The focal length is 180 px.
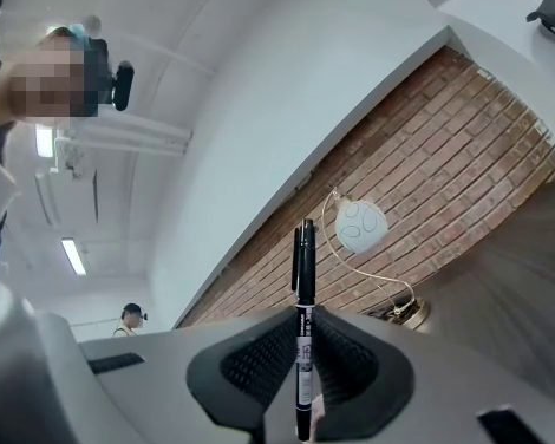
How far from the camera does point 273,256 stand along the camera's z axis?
107.6cm

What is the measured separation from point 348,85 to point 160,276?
356.1cm

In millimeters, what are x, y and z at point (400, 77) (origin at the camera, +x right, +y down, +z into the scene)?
(470, -592, 485)

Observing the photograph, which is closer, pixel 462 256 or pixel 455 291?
pixel 455 291

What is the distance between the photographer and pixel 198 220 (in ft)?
5.01

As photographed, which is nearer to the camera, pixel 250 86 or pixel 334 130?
pixel 334 130

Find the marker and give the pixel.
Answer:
(305, 265)

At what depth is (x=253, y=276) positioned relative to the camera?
1216 millimetres

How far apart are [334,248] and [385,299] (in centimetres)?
31.7

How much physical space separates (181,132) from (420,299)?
7.630 ft

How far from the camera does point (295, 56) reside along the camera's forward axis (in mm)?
798

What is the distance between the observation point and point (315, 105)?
0.71 m

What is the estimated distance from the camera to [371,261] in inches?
26.21

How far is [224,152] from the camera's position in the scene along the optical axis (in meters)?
1.25

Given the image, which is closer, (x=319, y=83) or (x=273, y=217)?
(x=319, y=83)

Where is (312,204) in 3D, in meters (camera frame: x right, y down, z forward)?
(0.174, -0.087, 0.881)

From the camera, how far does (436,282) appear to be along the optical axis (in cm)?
40.9

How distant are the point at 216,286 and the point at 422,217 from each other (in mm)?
1663
